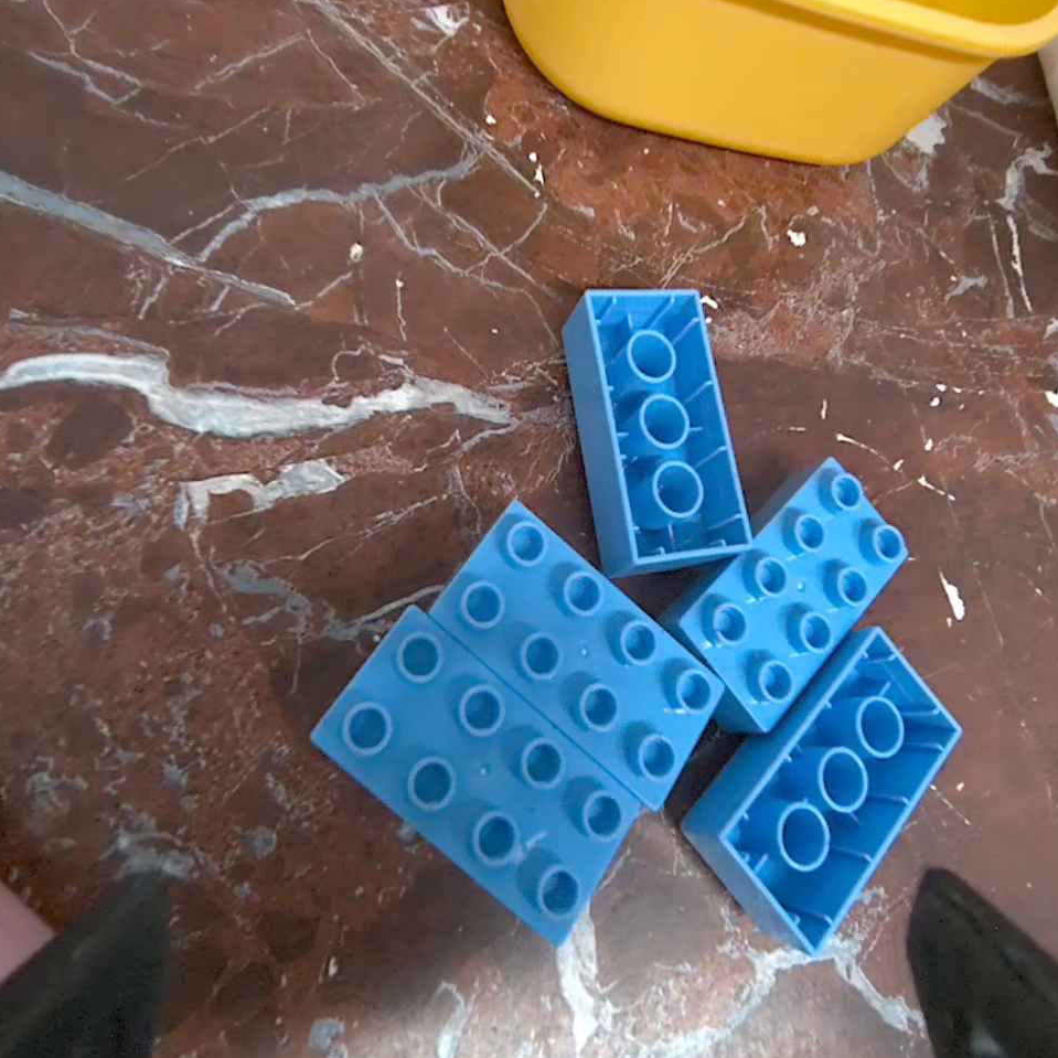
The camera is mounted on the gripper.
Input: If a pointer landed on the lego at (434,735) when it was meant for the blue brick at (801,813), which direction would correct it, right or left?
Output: right
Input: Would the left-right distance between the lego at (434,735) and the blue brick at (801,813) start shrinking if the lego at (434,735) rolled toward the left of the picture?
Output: no
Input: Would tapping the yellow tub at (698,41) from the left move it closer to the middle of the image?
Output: no
